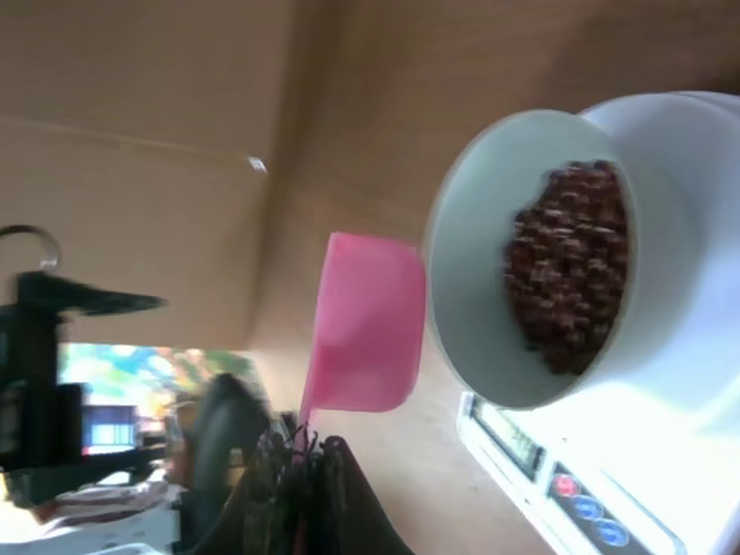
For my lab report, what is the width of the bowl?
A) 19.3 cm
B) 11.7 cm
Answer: B
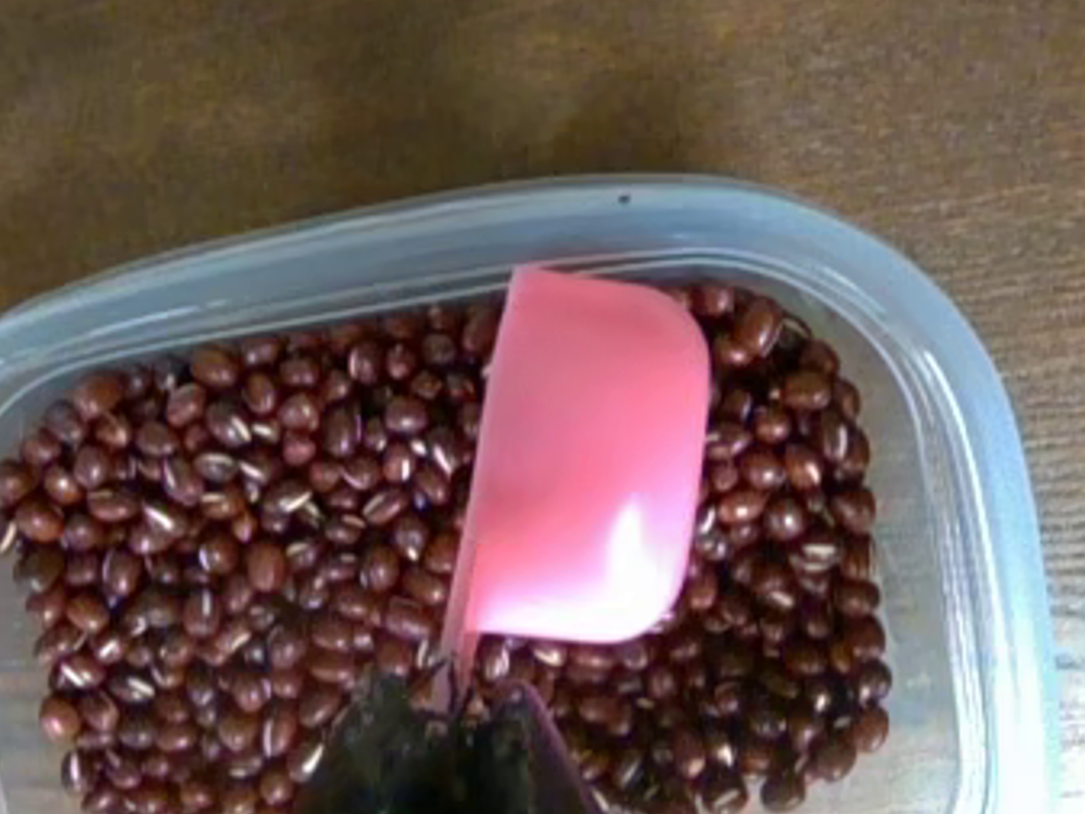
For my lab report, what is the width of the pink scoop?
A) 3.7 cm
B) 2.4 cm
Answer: B
